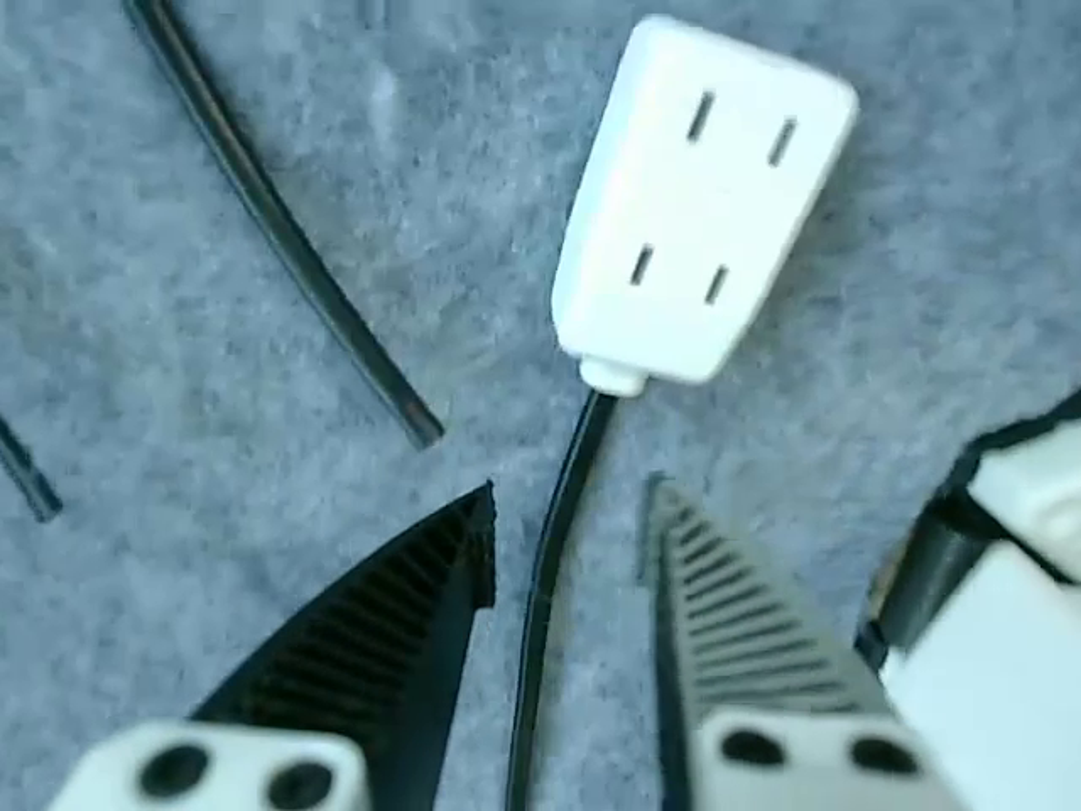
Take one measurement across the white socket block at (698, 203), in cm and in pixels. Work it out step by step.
Actual size ≈ 5.4 cm
Opposite edges: (632, 396), (753, 46)
Size in the image = √((753 − 632)² + (396 − 46)²) = 370 px
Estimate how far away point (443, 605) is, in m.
0.104
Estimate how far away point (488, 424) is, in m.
0.139
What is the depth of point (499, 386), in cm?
13.5
